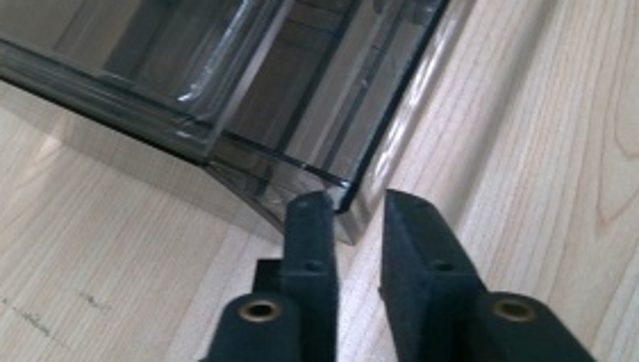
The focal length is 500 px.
Q1. Which is nearer to the camera, would you say: pixel x=587, y=174 or pixel x=242, y=167?
A1. Pixel x=242, y=167.

Q2. Which is nearer to the camera, would you say: pixel x=394, y=201 or pixel x=178, y=235?
A2. Pixel x=394, y=201.

Q3. Which is nearer to the camera, would you say: pixel x=551, y=360 or pixel x=574, y=83?
A3. Pixel x=551, y=360.

Q4. How far into the scene is pixel x=14, y=51, counting from the camera, in mm?
A4. 114 mm.

Q5. What distance separates pixel x=14, y=51 from pixel x=551, y=360, in mm?
A5. 125 mm.

